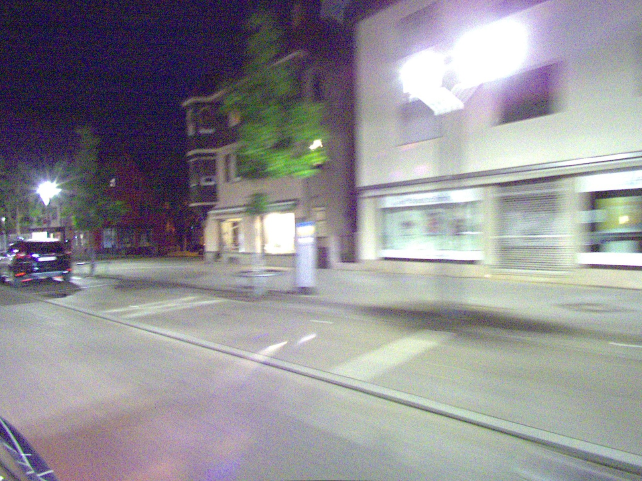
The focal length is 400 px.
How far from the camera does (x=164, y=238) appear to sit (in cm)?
5150

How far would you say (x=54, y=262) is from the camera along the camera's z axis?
1481cm

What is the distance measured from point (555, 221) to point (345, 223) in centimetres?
970

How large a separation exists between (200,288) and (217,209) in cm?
1172

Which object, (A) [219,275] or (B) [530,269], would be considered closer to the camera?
(B) [530,269]

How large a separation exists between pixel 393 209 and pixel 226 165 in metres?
11.3

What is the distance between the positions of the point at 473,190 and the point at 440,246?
89.2 inches

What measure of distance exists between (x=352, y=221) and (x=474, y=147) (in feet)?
28.8

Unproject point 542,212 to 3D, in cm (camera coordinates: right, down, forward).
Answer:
(670, -83, 1193)

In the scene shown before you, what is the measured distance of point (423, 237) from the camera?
13791 mm

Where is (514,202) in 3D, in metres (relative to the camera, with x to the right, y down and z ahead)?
(5.48, -1.04, 11.19)

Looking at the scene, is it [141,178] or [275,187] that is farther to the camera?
[141,178]

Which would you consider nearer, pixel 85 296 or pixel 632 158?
pixel 632 158

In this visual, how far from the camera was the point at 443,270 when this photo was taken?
1276 cm

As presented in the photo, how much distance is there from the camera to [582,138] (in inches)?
384

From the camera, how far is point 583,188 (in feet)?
32.3

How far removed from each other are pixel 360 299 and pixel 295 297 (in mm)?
1627

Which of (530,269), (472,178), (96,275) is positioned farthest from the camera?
(96,275)

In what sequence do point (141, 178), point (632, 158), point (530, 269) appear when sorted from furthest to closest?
1. point (141, 178)
2. point (530, 269)
3. point (632, 158)

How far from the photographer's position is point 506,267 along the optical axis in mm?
11426

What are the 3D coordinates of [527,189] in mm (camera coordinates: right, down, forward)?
(5705, -1370, 10947)

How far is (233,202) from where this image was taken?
72.1 feet

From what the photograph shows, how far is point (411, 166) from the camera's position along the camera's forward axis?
1339 centimetres
